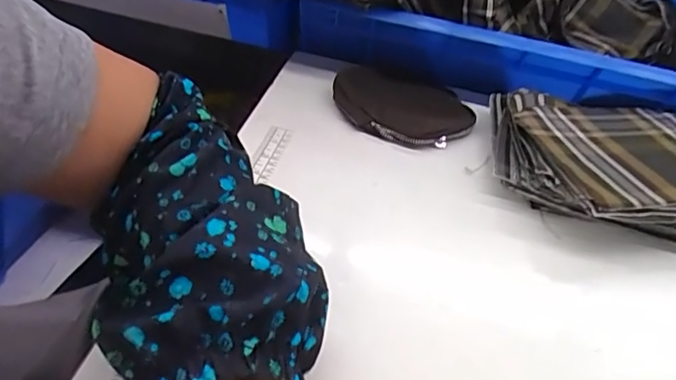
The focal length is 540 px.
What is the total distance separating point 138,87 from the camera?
0.343 m

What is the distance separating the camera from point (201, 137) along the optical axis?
33.2cm

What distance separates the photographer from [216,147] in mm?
336

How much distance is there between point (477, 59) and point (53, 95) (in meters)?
0.449

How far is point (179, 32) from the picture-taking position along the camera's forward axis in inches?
24.80

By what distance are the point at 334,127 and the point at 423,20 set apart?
0.166 metres

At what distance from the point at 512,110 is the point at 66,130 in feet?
1.289

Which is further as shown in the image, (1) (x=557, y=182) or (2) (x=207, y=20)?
(2) (x=207, y=20)

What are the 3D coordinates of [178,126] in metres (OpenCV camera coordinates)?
(-0.097, -0.039, 0.329)

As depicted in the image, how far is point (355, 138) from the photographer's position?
0.513 metres

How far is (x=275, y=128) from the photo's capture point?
0.503m

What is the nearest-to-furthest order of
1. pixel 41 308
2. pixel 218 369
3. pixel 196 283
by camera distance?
pixel 218 369 → pixel 196 283 → pixel 41 308

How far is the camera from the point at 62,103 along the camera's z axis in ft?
0.948

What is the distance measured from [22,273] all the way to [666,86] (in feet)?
2.767

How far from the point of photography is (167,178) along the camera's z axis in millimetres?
307

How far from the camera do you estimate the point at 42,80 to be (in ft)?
0.915

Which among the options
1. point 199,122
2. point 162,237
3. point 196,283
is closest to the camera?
point 196,283

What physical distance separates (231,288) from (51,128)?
0.448ft

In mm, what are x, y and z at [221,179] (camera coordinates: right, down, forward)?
(-70, -6, 321)

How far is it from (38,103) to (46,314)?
286 mm

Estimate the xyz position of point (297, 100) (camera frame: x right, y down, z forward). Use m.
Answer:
(-0.041, -0.091, 0.545)

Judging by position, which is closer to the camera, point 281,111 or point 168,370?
point 168,370

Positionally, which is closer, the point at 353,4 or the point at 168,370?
the point at 168,370
